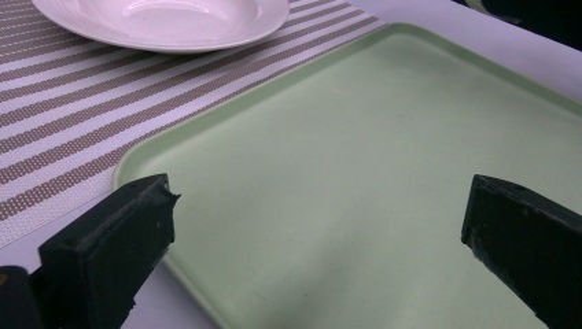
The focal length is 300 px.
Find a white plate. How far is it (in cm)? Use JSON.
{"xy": [158, 25], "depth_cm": 27.5}
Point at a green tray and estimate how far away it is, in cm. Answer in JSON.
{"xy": [321, 169], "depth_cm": 20.1}
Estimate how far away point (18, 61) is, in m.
0.223
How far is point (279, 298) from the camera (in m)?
0.143
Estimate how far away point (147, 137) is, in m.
0.196
